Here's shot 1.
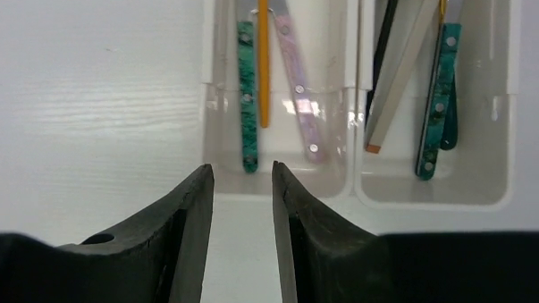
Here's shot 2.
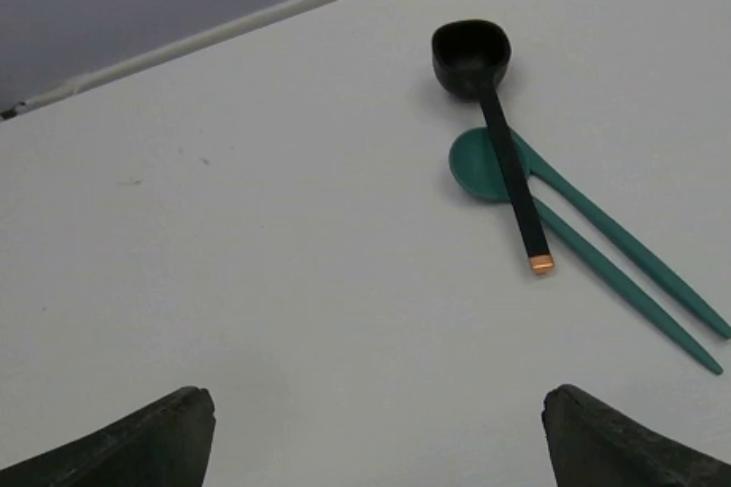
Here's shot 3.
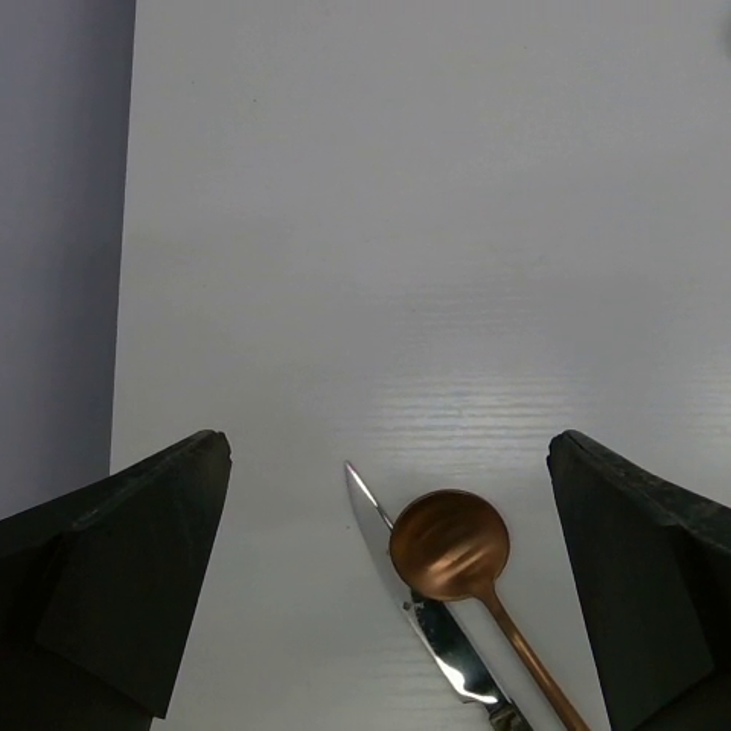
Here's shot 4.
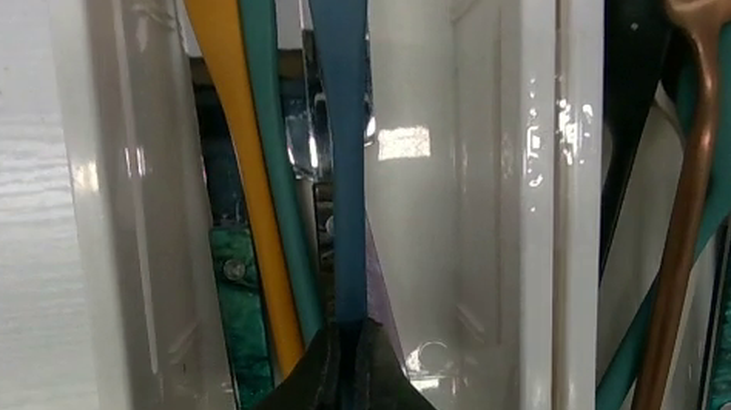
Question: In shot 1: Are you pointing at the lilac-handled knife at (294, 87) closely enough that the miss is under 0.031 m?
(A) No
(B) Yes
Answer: (A)

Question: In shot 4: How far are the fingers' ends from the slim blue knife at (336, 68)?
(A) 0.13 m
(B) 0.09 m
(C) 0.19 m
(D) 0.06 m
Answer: (D)

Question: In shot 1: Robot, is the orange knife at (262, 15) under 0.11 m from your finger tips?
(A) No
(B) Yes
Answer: (A)

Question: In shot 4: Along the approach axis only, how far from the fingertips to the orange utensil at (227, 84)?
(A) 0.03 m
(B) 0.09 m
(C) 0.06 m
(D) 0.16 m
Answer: (C)

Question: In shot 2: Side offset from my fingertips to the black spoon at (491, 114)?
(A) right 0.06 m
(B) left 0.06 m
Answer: (A)

